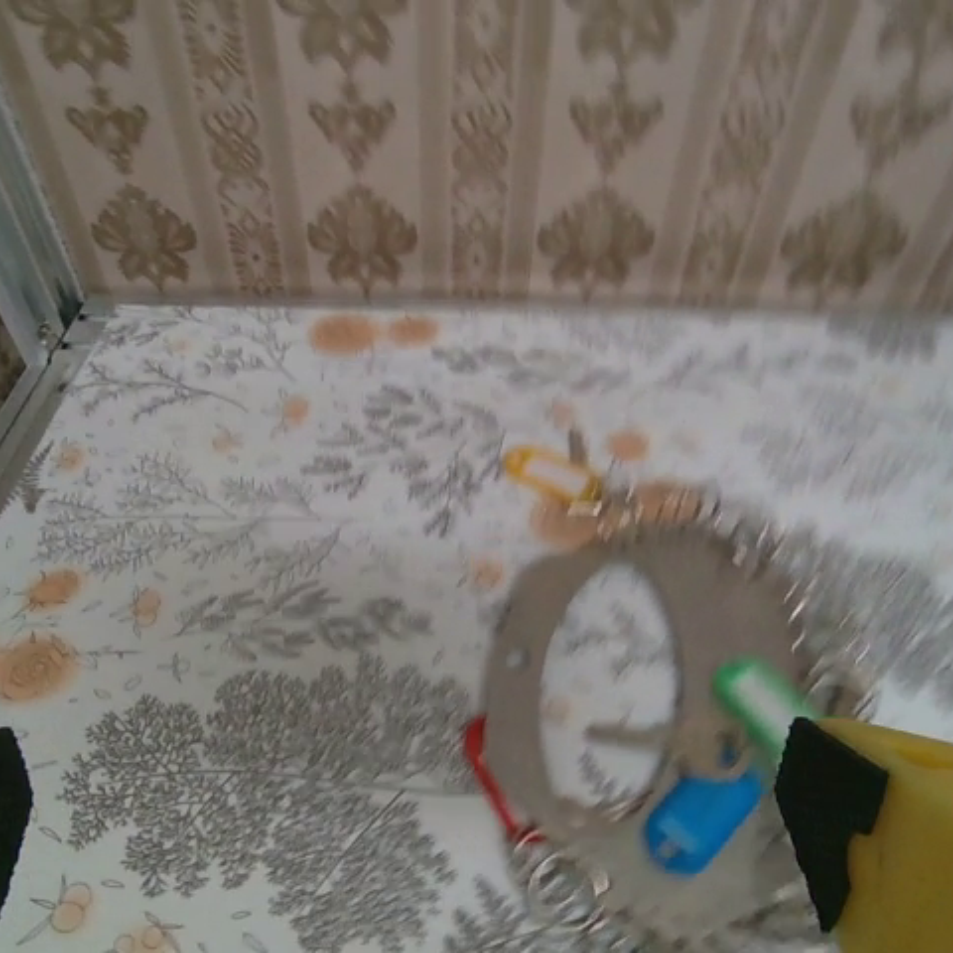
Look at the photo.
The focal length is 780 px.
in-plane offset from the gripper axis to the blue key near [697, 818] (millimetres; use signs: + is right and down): (101, 140)
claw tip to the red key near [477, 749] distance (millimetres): 204
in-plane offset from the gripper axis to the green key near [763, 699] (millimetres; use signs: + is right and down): (139, 129)
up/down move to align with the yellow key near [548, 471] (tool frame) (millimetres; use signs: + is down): 88
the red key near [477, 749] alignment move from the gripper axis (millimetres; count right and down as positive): (31, 142)
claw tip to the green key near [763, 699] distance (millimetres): 244
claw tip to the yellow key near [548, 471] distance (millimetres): 292
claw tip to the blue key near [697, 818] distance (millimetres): 205
